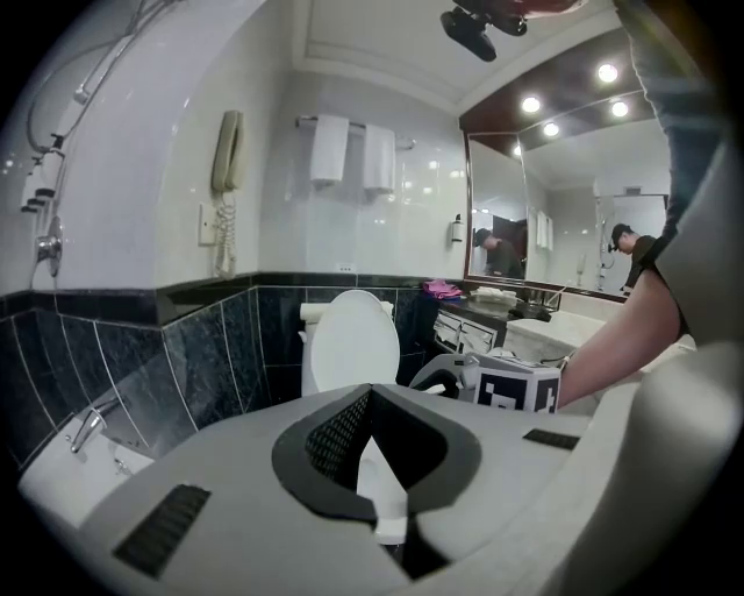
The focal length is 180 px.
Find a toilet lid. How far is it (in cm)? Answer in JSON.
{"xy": [355, 348], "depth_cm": 66.6}
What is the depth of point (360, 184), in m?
0.77
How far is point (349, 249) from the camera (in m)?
0.81
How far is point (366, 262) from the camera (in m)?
0.85
